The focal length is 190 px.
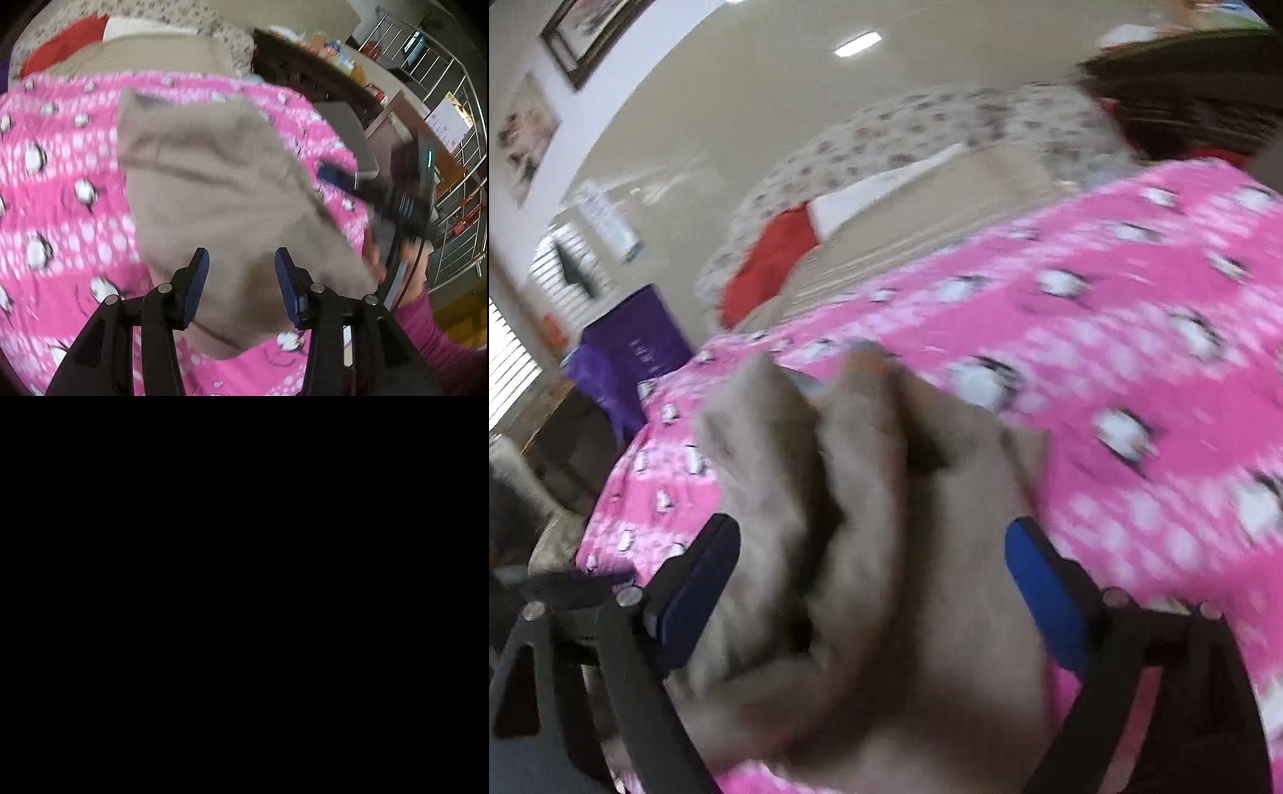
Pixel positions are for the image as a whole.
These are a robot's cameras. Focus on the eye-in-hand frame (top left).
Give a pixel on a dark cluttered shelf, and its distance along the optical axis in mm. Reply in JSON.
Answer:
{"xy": [304, 76], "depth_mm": 782}

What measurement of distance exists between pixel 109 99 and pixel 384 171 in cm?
83.5

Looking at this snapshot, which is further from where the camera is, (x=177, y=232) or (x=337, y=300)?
(x=177, y=232)

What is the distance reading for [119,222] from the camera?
7.88 inches

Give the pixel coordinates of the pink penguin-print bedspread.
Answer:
(55, 189)

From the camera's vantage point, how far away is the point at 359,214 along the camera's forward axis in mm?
456

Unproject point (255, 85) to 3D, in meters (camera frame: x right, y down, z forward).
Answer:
(0.039, -0.373, 0.502)

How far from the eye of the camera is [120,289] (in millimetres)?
161

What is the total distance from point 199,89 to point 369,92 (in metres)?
0.70

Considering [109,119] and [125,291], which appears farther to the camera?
[109,119]

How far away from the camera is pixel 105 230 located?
186 millimetres

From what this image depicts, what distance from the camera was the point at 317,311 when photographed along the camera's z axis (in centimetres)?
6.5

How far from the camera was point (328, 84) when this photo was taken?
2.312 ft

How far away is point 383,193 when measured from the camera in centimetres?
13.4

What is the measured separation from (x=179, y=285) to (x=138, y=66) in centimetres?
64.3

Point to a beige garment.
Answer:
(213, 195)

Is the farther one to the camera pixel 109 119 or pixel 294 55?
pixel 294 55

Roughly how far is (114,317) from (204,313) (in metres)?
0.07

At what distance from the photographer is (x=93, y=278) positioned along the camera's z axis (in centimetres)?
15.0

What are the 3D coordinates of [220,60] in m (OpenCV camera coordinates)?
(-0.089, -0.551, 0.556)
